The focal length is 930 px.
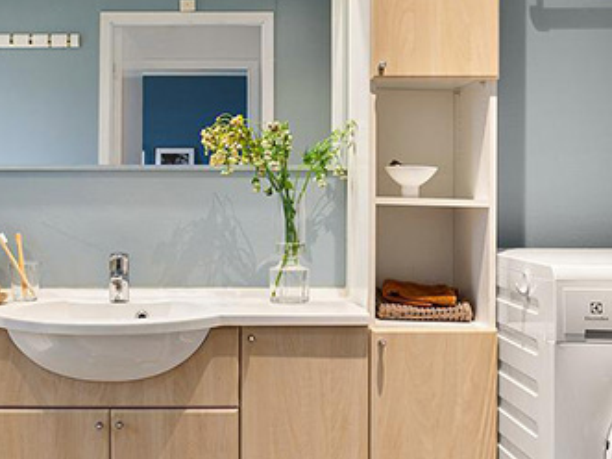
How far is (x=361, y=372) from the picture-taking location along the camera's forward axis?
7.86ft

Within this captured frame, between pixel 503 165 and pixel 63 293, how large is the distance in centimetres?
138

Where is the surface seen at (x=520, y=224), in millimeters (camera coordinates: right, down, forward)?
(632, -14, 2844)

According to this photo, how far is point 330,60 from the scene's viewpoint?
2.78m

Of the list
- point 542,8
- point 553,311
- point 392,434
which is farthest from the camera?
point 542,8

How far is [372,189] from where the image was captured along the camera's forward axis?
97.6 inches

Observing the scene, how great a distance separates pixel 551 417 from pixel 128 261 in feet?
4.24

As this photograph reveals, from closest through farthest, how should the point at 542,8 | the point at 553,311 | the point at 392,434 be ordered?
the point at 553,311
the point at 392,434
the point at 542,8

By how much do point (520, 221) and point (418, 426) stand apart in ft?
2.52

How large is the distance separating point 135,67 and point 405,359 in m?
1.16

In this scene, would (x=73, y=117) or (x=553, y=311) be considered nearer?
(x=553, y=311)

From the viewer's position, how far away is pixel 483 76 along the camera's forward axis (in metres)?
2.46

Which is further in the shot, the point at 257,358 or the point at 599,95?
the point at 599,95

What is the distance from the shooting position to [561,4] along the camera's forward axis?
2847 mm

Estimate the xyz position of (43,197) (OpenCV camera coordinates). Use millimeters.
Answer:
(-794, -97, 2724)

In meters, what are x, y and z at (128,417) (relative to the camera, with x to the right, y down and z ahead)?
(-0.45, 0.48, 2.32)

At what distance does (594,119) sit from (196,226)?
1.23 meters

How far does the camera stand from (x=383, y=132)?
9.05ft

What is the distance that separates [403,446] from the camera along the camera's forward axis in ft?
7.91

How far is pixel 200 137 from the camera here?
2.75 metres

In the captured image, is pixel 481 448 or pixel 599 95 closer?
pixel 481 448

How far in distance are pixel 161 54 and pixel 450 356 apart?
1209mm

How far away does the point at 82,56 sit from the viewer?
2.71m
